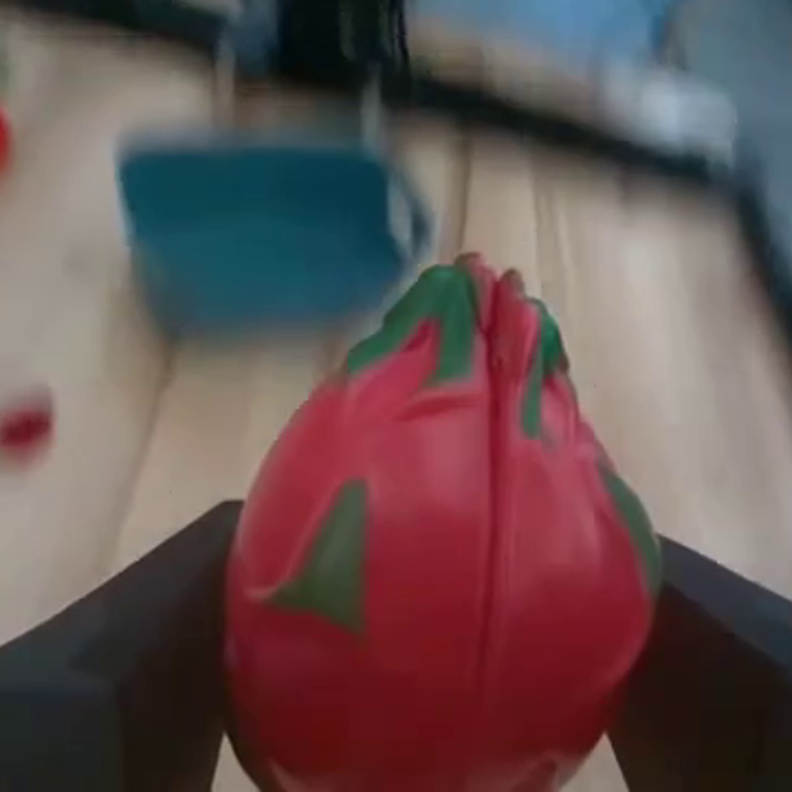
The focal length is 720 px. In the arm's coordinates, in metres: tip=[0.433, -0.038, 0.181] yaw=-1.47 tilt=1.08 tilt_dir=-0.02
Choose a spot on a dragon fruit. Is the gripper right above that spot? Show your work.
Dragon fruit: pixel (441, 540)
Going straight down, the gripper lands at: (411, 523)
Offset right in the picture ≈ -0.008 m, ignoring height (the point only appears right of the landing spot because of the viewpoint)
Offset up in the picture ≈ -0.022 m
Picture right, in the arm's axes = (cos(yaw), sin(yaw)) = (cos(-1.47), sin(-1.47)) = (0.101, -0.995)
Picture up, in the arm's axes = (-sin(yaw), cos(yaw)) = (0.995, 0.101)
Move = offset right × picture right + offset up × picture up = -0.008 × (0.101, -0.995) + (-0.022) × (0.995, 0.101) = (-0.023, 0.006) m
New position = tip + move = (0.433, -0.038) + (-0.023, 0.006) = (0.410, -0.032) m
Length of the move = √((-0.023)² + 0.006²) = 0.024 m
Lined up (within 0.02 m)? 0.024 ≥ 0.02, so no
